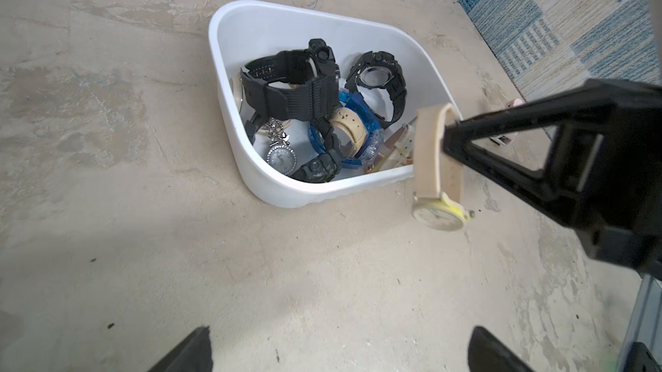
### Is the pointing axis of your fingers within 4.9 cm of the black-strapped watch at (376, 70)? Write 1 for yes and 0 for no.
0

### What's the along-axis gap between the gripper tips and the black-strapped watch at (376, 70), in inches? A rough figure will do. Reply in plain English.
Depth-wise, along the approach, the black-strapped watch at (376, 70) lies in front of the fingers by 10 in.

